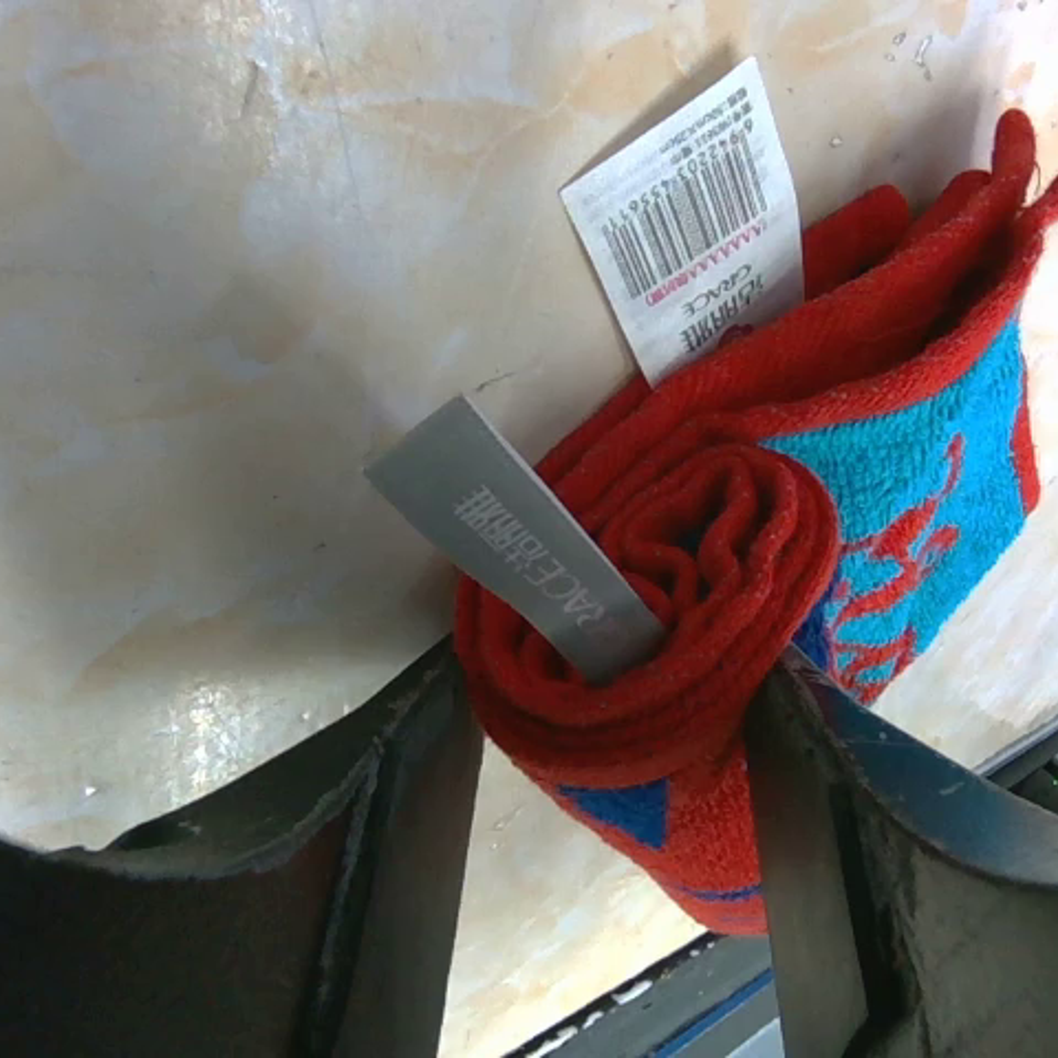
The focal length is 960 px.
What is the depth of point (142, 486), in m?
0.10
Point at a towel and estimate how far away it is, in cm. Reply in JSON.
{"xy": [801, 490], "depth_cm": 13.2}
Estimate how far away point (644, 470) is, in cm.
13.6
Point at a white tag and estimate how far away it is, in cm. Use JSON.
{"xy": [684, 208], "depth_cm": 12.8}
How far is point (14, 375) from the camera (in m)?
0.09
